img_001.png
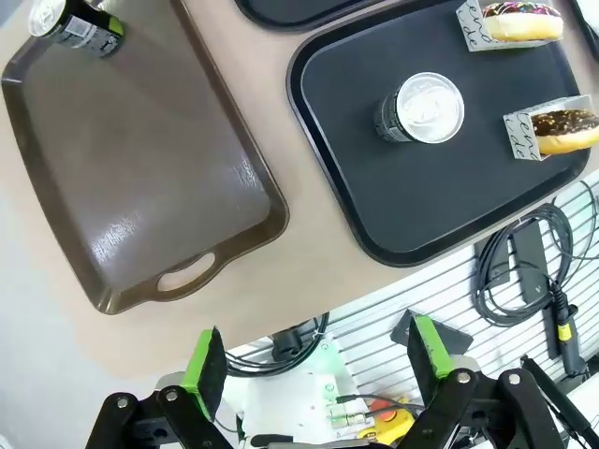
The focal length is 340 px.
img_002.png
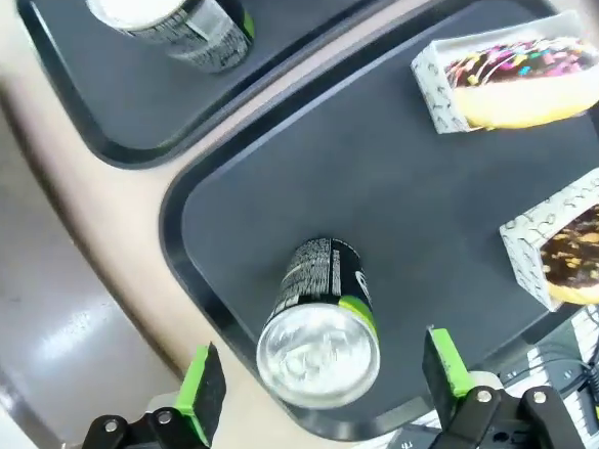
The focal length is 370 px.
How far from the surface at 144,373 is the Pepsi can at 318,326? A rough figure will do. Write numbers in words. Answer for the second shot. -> twenty-six centimetres
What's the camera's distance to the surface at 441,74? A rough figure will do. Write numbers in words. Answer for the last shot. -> eighteen centimetres
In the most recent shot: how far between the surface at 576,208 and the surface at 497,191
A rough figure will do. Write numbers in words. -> six centimetres
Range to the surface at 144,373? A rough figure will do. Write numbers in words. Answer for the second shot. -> twenty-nine centimetres
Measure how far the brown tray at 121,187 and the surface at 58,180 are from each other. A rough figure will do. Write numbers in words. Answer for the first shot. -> eleven centimetres
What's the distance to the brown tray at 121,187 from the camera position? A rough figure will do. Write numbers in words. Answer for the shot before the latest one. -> thirty-six centimetres
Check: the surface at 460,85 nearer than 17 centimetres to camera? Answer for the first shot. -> nope
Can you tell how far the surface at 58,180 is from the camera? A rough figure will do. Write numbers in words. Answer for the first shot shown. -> thirty-six centimetres
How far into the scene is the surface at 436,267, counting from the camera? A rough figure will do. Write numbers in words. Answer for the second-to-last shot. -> fifty-three centimetres
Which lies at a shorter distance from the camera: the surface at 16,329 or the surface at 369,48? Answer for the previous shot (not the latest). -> the surface at 369,48
